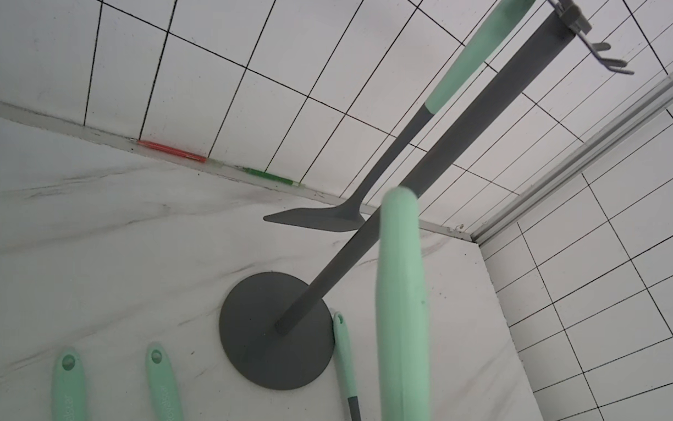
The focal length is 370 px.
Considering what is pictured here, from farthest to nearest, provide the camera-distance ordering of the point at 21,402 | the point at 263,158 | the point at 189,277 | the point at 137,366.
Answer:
the point at 263,158
the point at 189,277
the point at 137,366
the point at 21,402

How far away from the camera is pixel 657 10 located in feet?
1.509

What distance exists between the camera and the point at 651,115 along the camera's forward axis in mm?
560

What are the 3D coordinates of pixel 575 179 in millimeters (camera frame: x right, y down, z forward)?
(462, -58, 654)

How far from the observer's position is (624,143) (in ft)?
1.939

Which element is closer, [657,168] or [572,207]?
[657,168]

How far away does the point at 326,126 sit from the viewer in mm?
562

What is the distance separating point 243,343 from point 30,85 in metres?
0.341

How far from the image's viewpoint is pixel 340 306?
51.2 centimetres

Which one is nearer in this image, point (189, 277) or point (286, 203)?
point (189, 277)

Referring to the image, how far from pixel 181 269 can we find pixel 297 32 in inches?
11.03

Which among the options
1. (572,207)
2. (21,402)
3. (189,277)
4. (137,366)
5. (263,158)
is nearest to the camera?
(21,402)

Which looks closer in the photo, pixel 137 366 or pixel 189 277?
pixel 137 366

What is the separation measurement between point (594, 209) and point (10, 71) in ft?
2.687

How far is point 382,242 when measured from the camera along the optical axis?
8.5cm

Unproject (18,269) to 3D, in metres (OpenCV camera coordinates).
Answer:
(-0.260, 0.050, 0.364)

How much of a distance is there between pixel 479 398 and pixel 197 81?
22.84 inches

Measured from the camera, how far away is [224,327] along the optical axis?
1.358ft

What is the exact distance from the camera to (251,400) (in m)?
0.385

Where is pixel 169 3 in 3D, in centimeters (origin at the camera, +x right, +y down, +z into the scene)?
(-16.0, -18.9, 43.3)

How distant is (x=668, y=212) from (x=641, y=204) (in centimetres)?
4.2

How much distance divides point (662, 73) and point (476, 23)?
34.7cm

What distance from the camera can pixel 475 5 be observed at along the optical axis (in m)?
0.451
